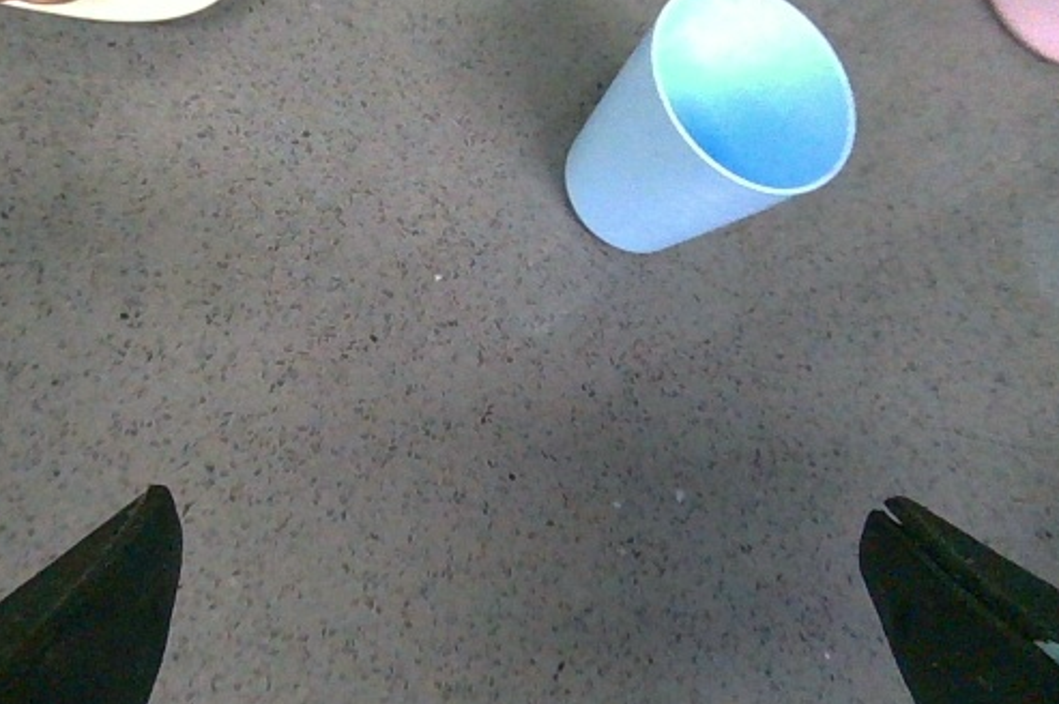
Width-wise, the cup at 727,116 comes in at 97 mm.
